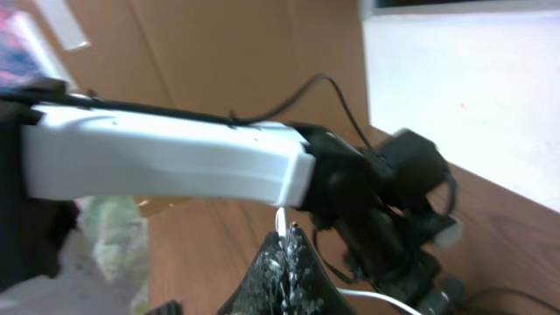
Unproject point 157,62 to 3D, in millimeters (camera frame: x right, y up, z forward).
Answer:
(-296, 232, 701)

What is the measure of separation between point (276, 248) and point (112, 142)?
0.127m

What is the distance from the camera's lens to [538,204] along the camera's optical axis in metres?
0.584

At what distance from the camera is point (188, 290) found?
58.6 centimetres

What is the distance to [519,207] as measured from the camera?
0.585 m

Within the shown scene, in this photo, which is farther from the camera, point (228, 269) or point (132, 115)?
point (228, 269)

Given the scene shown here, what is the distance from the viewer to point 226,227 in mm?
728

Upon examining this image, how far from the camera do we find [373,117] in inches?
39.25

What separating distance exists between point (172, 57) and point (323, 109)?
0.475 meters

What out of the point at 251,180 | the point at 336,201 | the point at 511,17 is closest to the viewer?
the point at 251,180

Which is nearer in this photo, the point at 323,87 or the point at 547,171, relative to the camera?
the point at 547,171

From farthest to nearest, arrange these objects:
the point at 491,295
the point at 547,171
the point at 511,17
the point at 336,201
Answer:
the point at 547,171 → the point at 511,17 → the point at 491,295 → the point at 336,201

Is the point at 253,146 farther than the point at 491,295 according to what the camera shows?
No

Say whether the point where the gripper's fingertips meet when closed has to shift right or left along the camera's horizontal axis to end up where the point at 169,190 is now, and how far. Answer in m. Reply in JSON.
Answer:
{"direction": "left", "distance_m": 0.071}

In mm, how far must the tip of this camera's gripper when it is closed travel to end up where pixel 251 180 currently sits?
112

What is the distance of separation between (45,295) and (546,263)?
68.1 centimetres

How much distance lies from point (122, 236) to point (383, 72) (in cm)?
94.0

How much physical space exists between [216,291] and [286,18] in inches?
27.25

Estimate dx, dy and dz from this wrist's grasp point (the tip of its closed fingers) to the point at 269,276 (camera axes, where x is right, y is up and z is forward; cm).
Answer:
(-0.2, 0.7, -2.9)

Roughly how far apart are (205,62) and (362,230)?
0.630m

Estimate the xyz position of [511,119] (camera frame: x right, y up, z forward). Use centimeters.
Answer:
(47.8, 7.5, 57.4)

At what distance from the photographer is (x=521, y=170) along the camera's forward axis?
1.941 feet

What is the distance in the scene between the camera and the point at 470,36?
586 millimetres

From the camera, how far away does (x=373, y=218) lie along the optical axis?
0.862 ft

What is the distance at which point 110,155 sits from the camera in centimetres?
16.2

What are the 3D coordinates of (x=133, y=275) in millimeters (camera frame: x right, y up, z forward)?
(-398, -329, 779)

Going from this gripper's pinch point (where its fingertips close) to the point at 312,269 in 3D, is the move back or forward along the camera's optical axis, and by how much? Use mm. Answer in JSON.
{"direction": "back", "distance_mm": 25}
